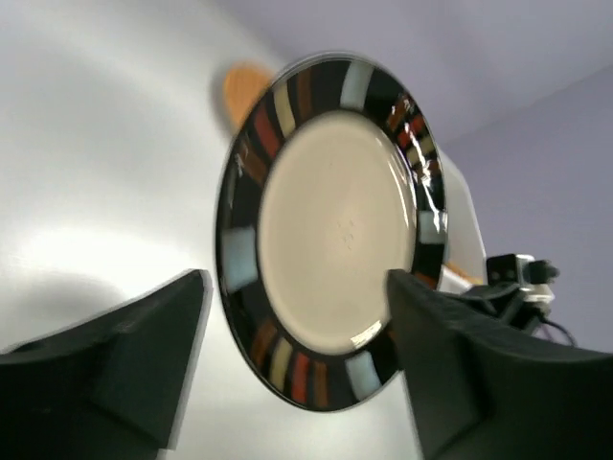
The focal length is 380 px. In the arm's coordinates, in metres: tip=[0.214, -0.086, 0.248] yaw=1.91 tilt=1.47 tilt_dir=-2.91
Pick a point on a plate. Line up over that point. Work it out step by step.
Plate: at (330, 203)
Going straight down, the gripper lands at: (222, 304)
Offset right in the picture ≈ 0.060 m
Offset up in the picture ≈ 0.080 m
Picture right, in the arm's axes = (cos(yaw), sin(yaw)) = (cos(1.91), sin(1.91)) = (-0.333, 0.943)
Picture up, in the arm's axes = (-sin(yaw), cos(yaw)) = (-0.943, -0.333)
Move = offset right × picture right + offset up × picture up = 0.060 × (-0.333, 0.943) + 0.080 × (-0.943, -0.333) = (-0.095, 0.030) m
Goal = tip + move = (0.214, -0.086) + (-0.095, 0.030) = (0.119, -0.056) m
Distance to move = √((-0.095)² + 0.030²) = 0.100 m
Lined up already (within 0.02 m)? 0.100 ≥ 0.02, so no
